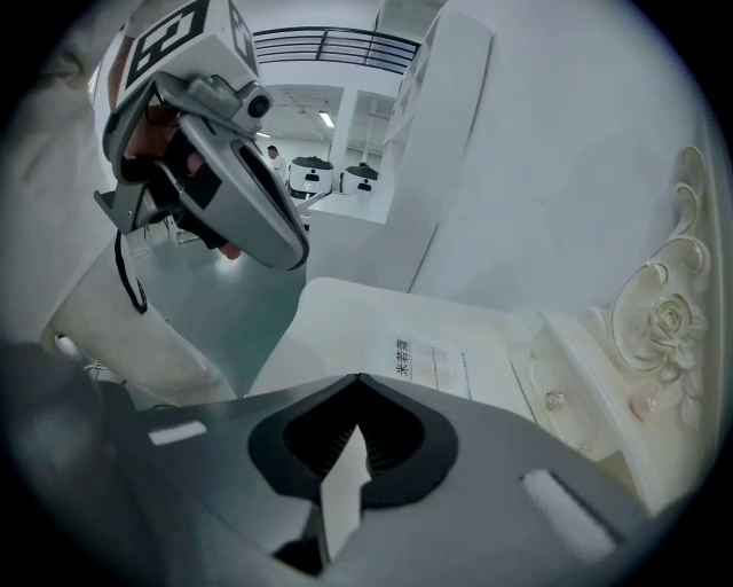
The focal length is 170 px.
the packet near (435, 366) distance to camera: 171 millimetres.
more distant: the surface at (315, 271) or the surface at (363, 381): The surface at (315, 271).
depth gap the surface at (321, 220) vs the surface at (340, 359): 589 millimetres.
closest to lens, the surface at (482, 272) or the surface at (357, 269): The surface at (482, 272).
real distance the packet near (435, 366) to the surface at (357, 269): 757 millimetres.
the surface at (465, 258) distance from viewpoint: 543 millimetres.
measured distance the surface at (363, 381) to the surface at (465, 258): 593 millimetres.
